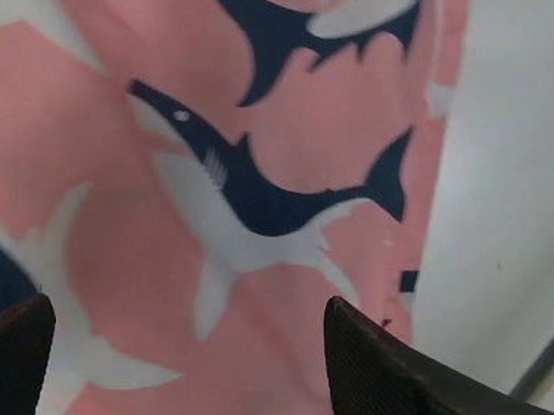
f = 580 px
Seen from the camera, the spot at [257, 264] lies at a depth of 0.240 m.
From where the picture was taken, the spot at [488, 377] is about 0.295 m away.
The camera depth at the spot at [242, 192] is 0.235 m.
Measured from the camera, the spot at [227, 139] is 0.229 m away.
The spot at [243, 36] lies at roughly 0.227 m from the camera.
